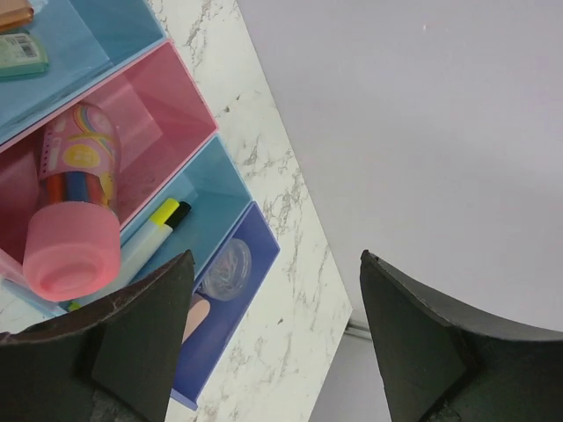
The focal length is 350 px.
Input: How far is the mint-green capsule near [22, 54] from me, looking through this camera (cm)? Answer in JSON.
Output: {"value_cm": 21}
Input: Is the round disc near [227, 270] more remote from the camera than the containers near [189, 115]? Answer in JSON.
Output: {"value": true}
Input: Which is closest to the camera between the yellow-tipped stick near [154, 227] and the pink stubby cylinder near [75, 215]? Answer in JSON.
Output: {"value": "pink stubby cylinder"}
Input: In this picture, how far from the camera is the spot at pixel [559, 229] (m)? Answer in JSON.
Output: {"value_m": 0.39}
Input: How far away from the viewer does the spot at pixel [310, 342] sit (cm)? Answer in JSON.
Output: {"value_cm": 58}
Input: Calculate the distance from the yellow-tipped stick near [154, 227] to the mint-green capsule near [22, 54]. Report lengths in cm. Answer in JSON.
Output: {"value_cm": 15}
